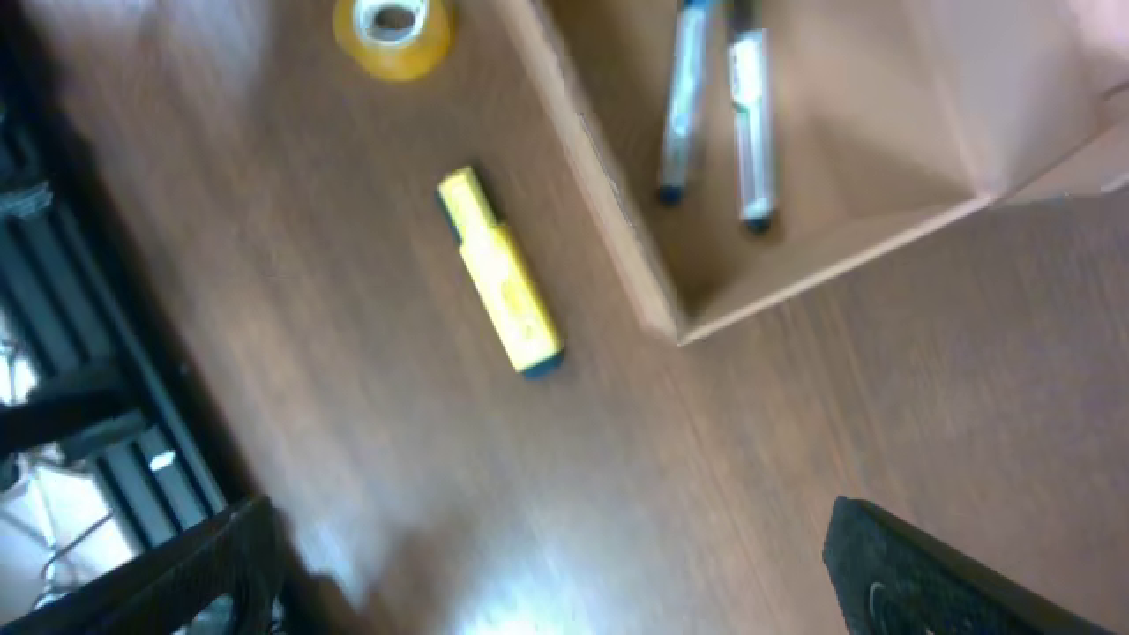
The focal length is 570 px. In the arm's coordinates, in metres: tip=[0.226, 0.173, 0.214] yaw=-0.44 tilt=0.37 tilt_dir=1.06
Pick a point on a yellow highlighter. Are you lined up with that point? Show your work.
Yellow highlighter: pixel (500, 274)
Going straight down, the gripper lands at: (550, 354)
Error right in the image ≈ -0.027 m
Error up in the image ≈ 0.043 m
Image right, in the arm's axes = (cos(yaw), sin(yaw)) = (cos(-0.44), sin(-0.44)) = (0.905, -0.426)
Image up, in the arm's axes = (-sin(yaw), cos(yaw)) = (0.426, 0.905)
Move = error right × image right + error up × image up = -0.027 × (0.905, -0.426) + 0.043 × (0.426, 0.905) = (-0.006, 0.050) m
Target = tip + move = (0.226, 0.173) + (-0.006, 0.050) = (0.220, 0.223) m
Distance to move = √((-0.006)² + 0.050²) = 0.050 m
Lined up (within 0.02 m)? 0.050 ≥ 0.02, so no
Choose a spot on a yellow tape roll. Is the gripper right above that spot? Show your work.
Yellow tape roll: pixel (394, 32)
Going straight down, the gripper lands at: (550, 354)
Error right in the image ≈ -0.084 m
Error up in the image ≈ 0.172 m
Image right, in the arm's axes = (cos(yaw), sin(yaw)) = (cos(-0.44), sin(-0.44)) = (0.905, -0.426)
Image up, in the arm's axes = (-sin(yaw), cos(yaw)) = (0.426, 0.905)
Move = error right × image right + error up × image up = -0.084 × (0.905, -0.426) + 0.172 × (0.426, 0.905) = (-0.003, 0.191) m
Target = tip + move = (0.226, 0.173) + (-0.003, 0.191) = (0.223, 0.364) m
Distance to move = √((-0.003)² + 0.191²) = 0.191 m
Lined up (within 0.02 m)? 0.191 ≥ 0.02, so no
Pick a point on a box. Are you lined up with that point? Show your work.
Box: pixel (939, 99)
Going straight down, the gripper lands at: (550, 354)
Error right in the image ≈ 0.158 m
Error up in the image ≈ 0.115 m
Image right, in the arm's axes = (cos(yaw), sin(yaw)) = (cos(-0.44), sin(-0.44)) = (0.905, -0.426)
Image up, in the arm's axes = (-sin(yaw), cos(yaw)) = (0.426, 0.905)
Move = error right × image right + error up × image up = 0.158 × (0.905, -0.426) + 0.115 × (0.426, 0.905) = (0.192, 0.037) m
Target = tip + move = (0.226, 0.173) + (0.192, 0.037) = (0.418, 0.210) m
Distance to move = √(0.192² + 0.037²) = 0.196 m
Lined up (within 0.02 m)? 0.196 ≥ 0.02, so no
